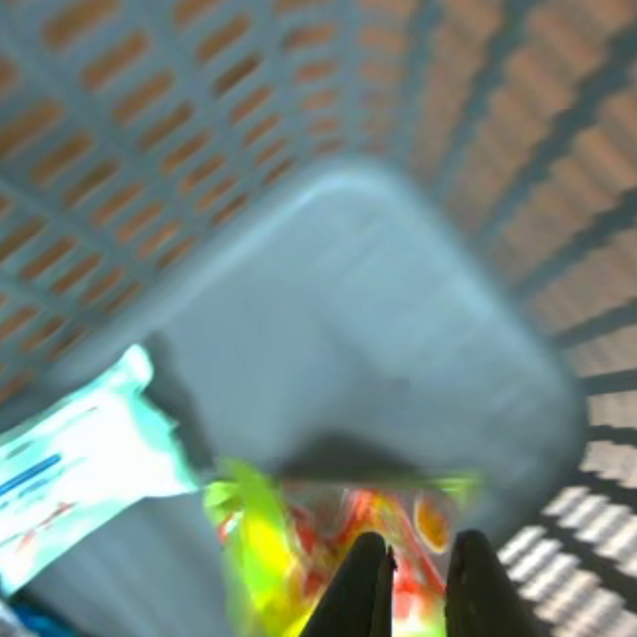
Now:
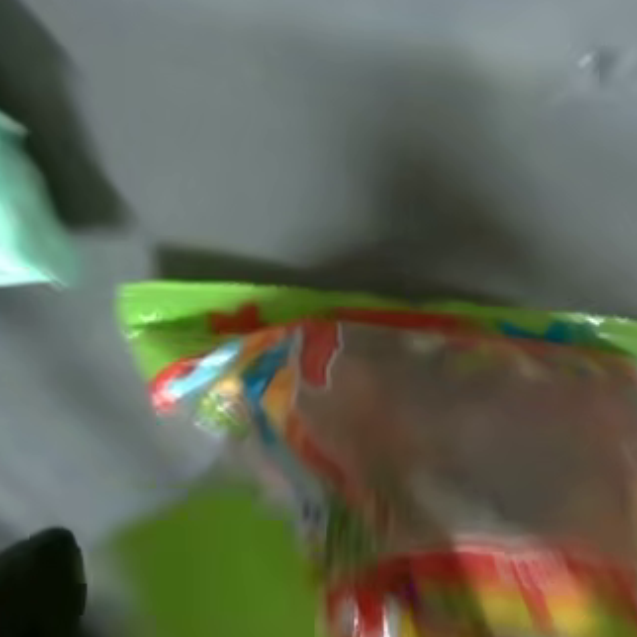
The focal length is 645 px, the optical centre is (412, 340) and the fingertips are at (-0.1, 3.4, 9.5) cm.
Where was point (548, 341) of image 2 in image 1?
[419, 485]
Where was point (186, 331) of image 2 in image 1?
[231, 504]
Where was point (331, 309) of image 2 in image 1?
[308, 480]
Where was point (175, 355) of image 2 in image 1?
[226, 514]
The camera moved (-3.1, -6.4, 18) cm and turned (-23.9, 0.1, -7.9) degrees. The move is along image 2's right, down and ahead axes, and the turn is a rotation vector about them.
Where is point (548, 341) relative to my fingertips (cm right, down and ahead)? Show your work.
In image 1: (419, 485)
Lens distortion: small
Without the rotation = (419, 485) rotated by (23.9, -0.1, 7.9) degrees = (417, 212)
Shift in x = 417 - 548 = -131 px
Pixels from centre = 417 - 412 = 5 px
Depth = (focal length * move right - pixels from centre * move ahead) / shift = (645 * (-3.1) - 5 * 18) / (-131) = (-1999.5 - 90) / (-131) = -2089.5 / (-131) = 16.0 cm
Right of the camera = (x - centre x) * depth / focal length = (548 - 412) * 16.0 / 645 = 3.4 cm
Down from the camera = (y - centre y) * depth / focal length = (341 - 340) * 16.0 / 645 = 0.0 cm
Offset = (right, down, depth) - fingertips = (3.4, 0.0, 16.0) - (-0.1, 3.4, 9.5) = (3.5, -3.4, 6.5) cm
Between the fingers? no
